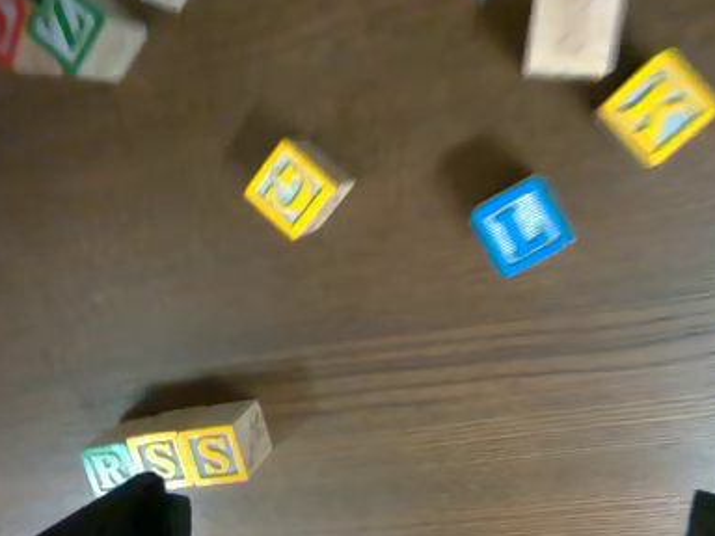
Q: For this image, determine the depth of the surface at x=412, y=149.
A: The photo places the surface at x=412, y=149 at a depth of 27.2 centimeters.
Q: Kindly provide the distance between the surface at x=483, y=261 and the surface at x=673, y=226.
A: The surface at x=483, y=261 and the surface at x=673, y=226 are 8.2 centimeters apart.
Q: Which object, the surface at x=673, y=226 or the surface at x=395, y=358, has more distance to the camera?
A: Looking at the surface at x=673, y=226 and the surface at x=395, y=358, the one further back is the surface at x=395, y=358.
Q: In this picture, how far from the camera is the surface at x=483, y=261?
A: Looking through the camera, the surface at x=483, y=261 is about 27.3 centimeters away.
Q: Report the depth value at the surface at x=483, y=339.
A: The z-distance from the camera to the surface at x=483, y=339 is 28.0 centimeters.
